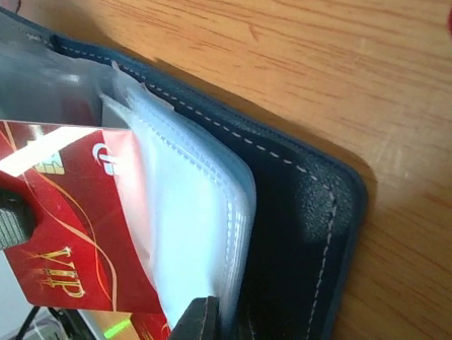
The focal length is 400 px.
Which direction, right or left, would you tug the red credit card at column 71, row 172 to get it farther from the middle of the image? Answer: left
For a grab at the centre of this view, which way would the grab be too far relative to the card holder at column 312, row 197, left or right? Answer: left
